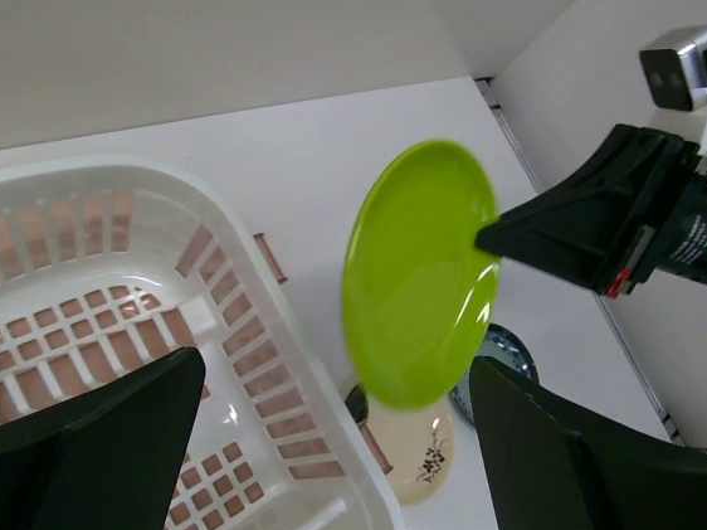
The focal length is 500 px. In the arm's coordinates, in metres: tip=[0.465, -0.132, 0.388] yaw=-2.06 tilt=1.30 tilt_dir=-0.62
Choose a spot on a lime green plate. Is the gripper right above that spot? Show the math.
Lime green plate: pixel (419, 286)
Going straight down, the gripper lands at: (178, 458)
Error right in the picture ≈ 0.092 m
Error up in the picture ≈ 0.081 m
Picture right, in the arm's axes = (cos(yaw), sin(yaw)) = (cos(-2.06), sin(-2.06)) = (-0.470, -0.883)
Picture up, in the arm's axes = (-sin(yaw), cos(yaw)) = (0.883, -0.470)
Move = error right × picture right + error up × picture up = 0.092 × (-0.470, -0.883) + 0.081 × (0.883, -0.470) = (0.028, -0.119) m
New position = tip + move = (0.465, -0.132) + (0.028, -0.119) = (0.493, -0.251) m
Distance to move = √(0.028² + (-0.119)²) = 0.122 m
Lined up (within 0.02 m)? 0.122 ≥ 0.02, so no
